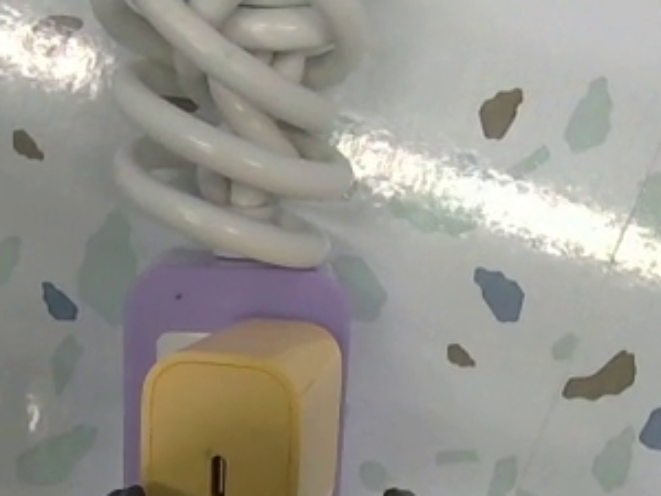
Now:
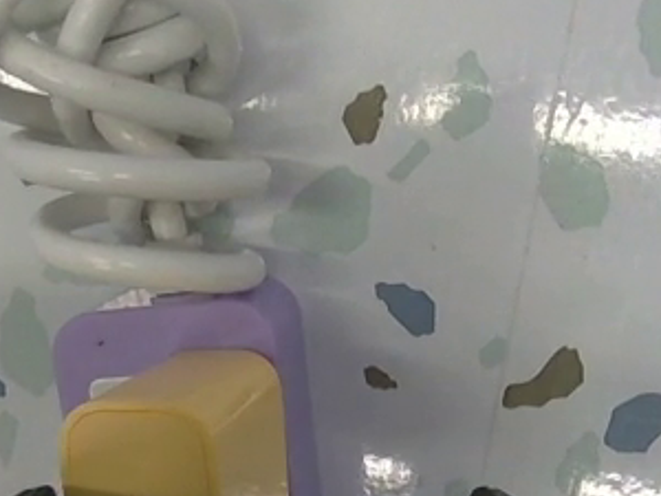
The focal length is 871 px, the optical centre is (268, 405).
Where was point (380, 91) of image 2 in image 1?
[517, 94]
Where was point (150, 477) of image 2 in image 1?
moved
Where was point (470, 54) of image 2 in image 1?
[601, 79]
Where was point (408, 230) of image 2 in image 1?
[515, 224]
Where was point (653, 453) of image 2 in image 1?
out of view
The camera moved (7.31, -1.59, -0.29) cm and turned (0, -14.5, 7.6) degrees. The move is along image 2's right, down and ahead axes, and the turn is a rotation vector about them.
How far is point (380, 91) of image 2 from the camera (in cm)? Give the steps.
Match in image 1: (517, 94)
Lens distortion: small
With the camera's turn undone = (517, 94) rotated by (0, 14.5, -7.6) degrees = (728, 11)
Parallax in x = 728 − 380 = 348 px
Pixels from centre = 728 − 268 = 460 px
Depth = (focal length × move right − pixels from centre × move ahead) ÷ parallax = (871 × 7.31 − 460 × (-0.29)) ÷ 348 = (6367.01 − (-133.4)) ÷ 348 = 6500.41 ÷ 348 = 18.7 cm
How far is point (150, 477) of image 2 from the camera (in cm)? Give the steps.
Match in image 1: it moved, so can't triangulate
Depth by eye ≈ 13.9 cm
